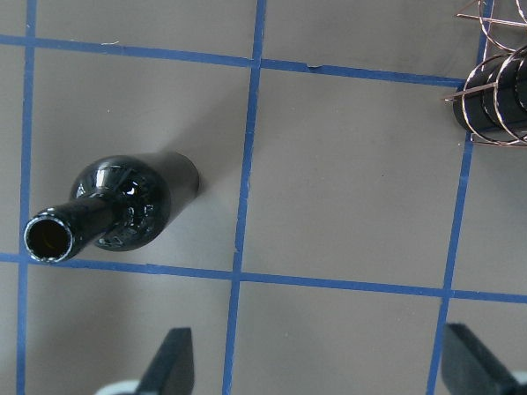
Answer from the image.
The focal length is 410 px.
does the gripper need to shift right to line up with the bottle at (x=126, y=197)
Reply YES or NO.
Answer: NO
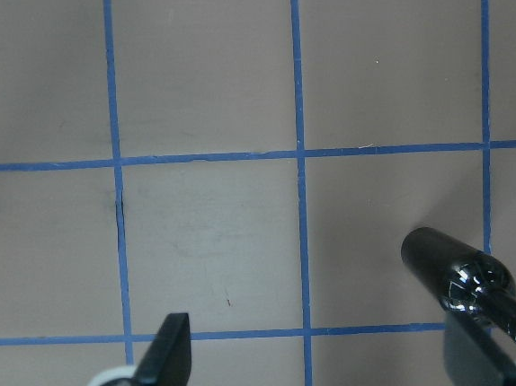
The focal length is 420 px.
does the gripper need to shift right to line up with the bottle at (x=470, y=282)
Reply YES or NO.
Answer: YES
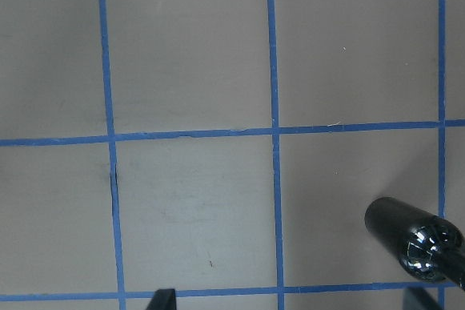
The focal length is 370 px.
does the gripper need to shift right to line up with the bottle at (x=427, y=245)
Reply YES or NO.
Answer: YES
